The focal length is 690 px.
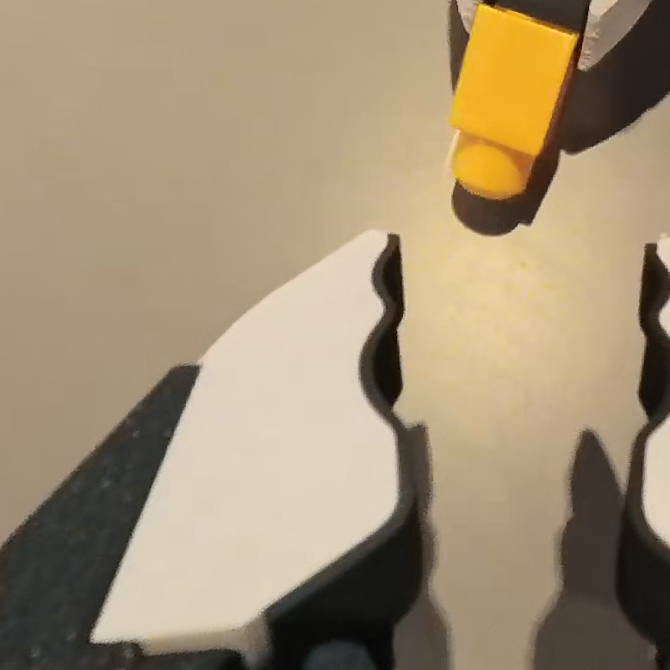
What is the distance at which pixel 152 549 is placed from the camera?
77mm

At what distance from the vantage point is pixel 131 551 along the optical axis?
0.077 m

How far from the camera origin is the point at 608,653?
8.32 inches

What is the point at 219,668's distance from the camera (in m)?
0.066

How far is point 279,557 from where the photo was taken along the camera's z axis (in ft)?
0.240

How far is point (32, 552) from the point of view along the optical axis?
3.14 inches
